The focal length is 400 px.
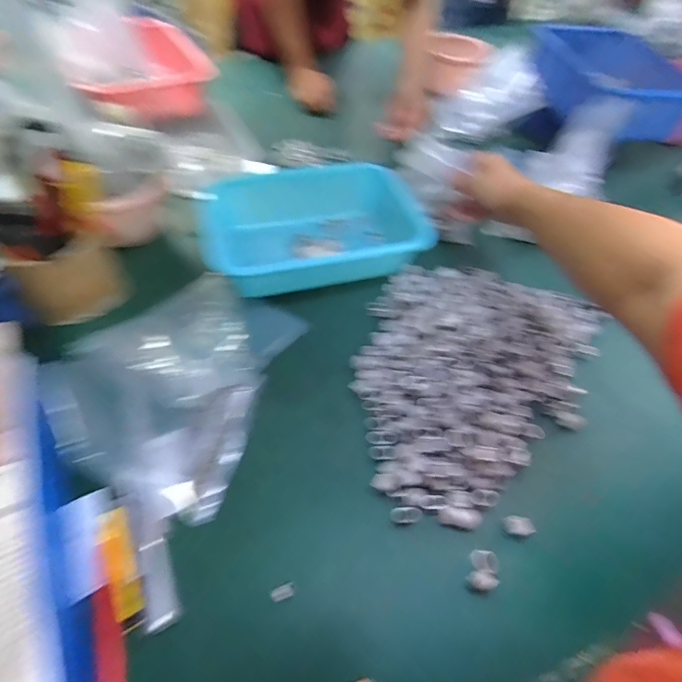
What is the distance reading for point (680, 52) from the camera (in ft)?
3.290

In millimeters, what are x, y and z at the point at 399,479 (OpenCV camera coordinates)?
(53, 126, 374)

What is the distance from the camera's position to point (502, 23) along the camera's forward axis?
1.128 m

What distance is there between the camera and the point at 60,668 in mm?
230

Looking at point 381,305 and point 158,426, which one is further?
point 381,305

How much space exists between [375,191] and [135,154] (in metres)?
0.311

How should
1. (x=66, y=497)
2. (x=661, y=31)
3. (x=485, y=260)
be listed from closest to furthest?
(x=66, y=497) < (x=485, y=260) < (x=661, y=31)

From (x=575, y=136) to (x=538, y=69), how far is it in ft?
0.676

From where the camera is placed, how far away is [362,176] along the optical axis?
0.567 m

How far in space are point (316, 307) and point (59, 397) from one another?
0.911 ft

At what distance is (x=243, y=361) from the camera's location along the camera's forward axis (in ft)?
1.441

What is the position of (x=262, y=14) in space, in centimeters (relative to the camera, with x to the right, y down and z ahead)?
(-16.2, -67.5, 80.7)

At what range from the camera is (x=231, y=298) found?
501 millimetres

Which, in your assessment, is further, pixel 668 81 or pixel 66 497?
pixel 668 81

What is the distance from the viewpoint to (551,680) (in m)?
0.311

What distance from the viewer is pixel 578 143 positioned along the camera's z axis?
2.003 ft

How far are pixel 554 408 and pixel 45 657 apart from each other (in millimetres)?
450

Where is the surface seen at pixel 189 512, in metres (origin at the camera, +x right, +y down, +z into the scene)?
(-0.129, 0.146, 0.355)

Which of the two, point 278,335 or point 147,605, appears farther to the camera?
point 278,335

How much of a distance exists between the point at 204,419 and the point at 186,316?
5.64 inches

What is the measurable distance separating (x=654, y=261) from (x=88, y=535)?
49.6cm

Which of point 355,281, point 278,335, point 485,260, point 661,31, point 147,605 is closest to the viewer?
point 147,605

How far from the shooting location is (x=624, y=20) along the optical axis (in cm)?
113.6
